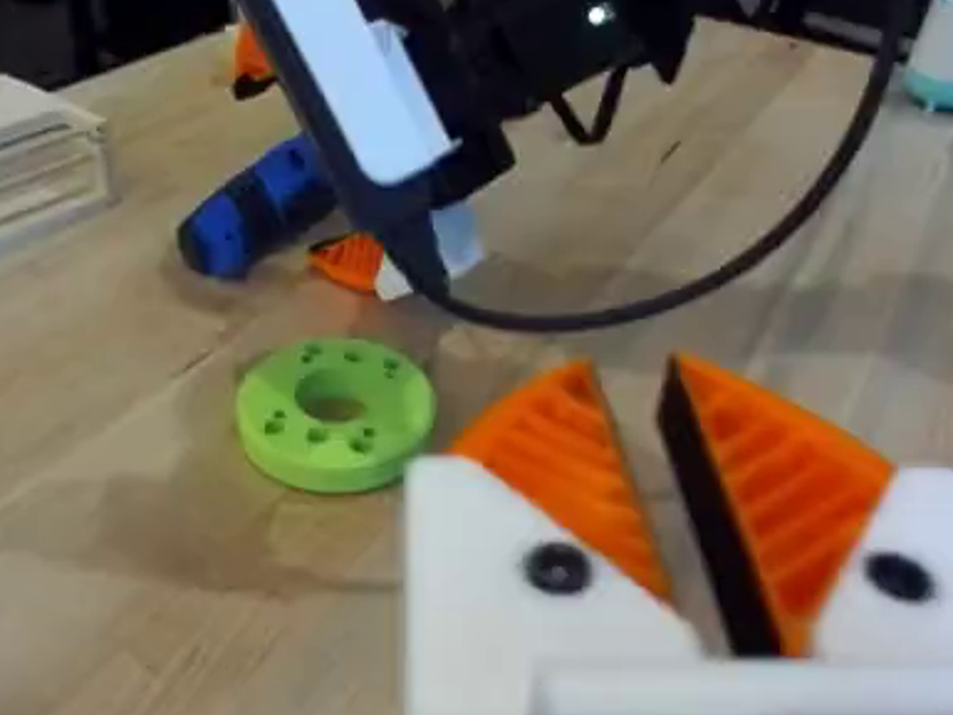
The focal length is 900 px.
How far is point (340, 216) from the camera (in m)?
0.565
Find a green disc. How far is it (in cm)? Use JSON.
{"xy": [332, 397], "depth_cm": 42.0}
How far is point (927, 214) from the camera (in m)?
0.611
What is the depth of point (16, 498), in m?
0.369
